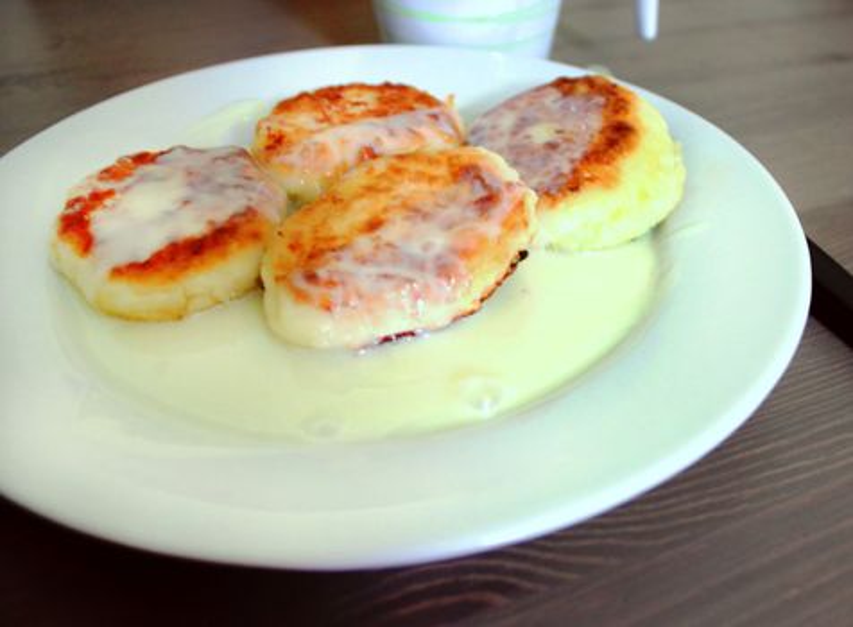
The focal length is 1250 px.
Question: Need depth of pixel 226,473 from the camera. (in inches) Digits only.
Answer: 11.4

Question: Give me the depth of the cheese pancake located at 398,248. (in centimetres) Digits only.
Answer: 33.8

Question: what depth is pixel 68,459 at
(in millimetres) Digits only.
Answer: 291

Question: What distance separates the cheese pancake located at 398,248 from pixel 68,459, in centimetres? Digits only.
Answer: 10.3

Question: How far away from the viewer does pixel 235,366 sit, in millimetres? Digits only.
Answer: 331

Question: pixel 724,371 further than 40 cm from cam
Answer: No.

